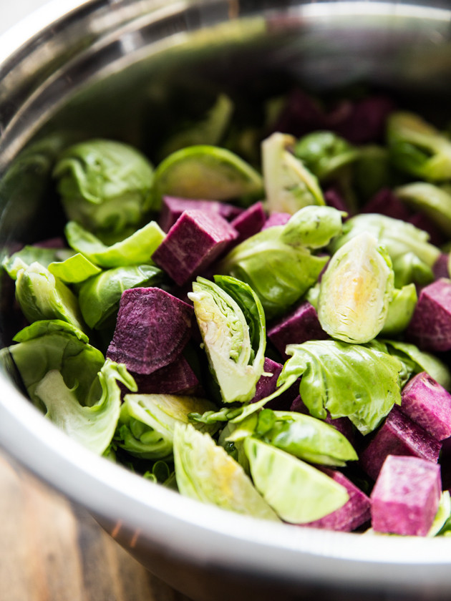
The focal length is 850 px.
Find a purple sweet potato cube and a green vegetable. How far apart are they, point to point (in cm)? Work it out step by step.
Purple sweet potato cube: at (193, 245), depth ≈ 28.8 cm
Green vegetable: at (344, 380), depth ≈ 26.5 cm
Difference in the image plane ≈ 6.5 cm
Depth difference = 28.8 − 26.5 = 2.3 cm
Distance = √(difference in the image plane² + depth difference²) = √(6.5² + 2.3²) = 6.9 cm
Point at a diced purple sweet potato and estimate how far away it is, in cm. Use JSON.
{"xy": [149, 329], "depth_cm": 26.9}
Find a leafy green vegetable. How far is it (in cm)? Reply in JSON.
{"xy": [231, 335], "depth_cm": 26.8}
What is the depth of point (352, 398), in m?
0.265
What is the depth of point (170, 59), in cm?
35.8
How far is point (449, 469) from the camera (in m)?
0.290
